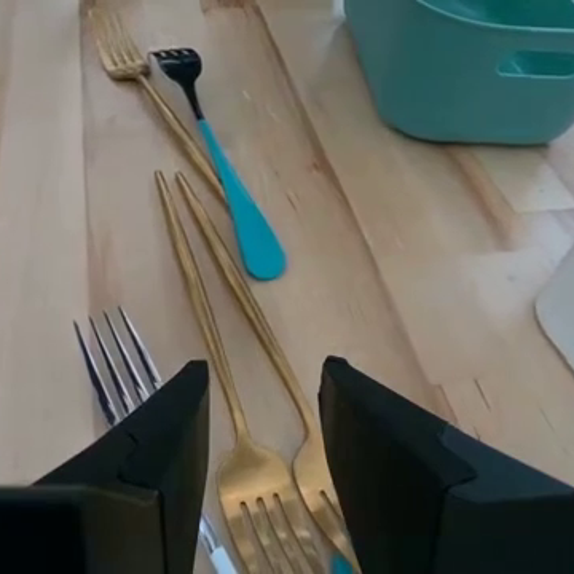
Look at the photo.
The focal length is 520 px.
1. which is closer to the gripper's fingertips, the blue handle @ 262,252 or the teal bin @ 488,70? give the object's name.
blue handle
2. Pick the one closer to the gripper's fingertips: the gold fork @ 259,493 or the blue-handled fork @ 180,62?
gold fork
